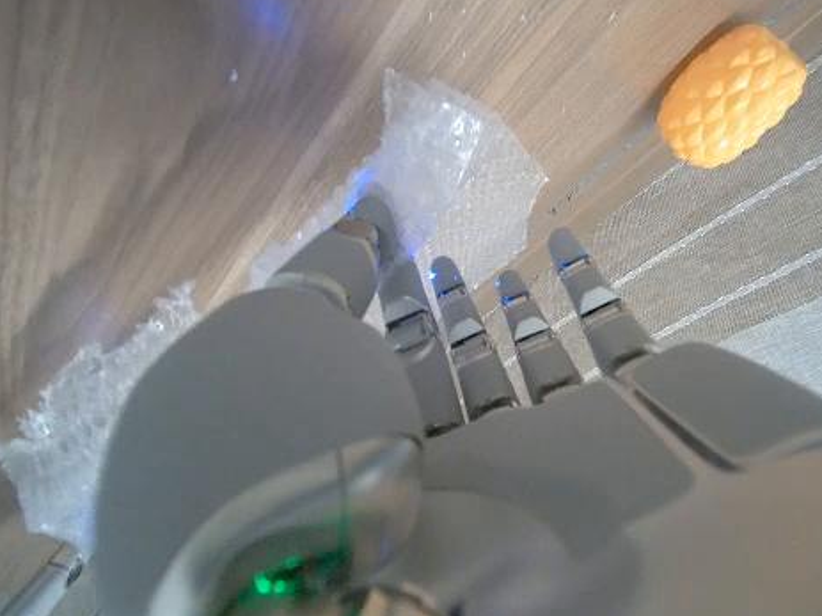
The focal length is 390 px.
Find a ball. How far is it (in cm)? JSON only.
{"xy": [732, 93], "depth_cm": 30.7}
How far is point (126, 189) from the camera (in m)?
0.157
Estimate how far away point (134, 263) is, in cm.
19.3
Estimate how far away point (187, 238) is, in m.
0.197
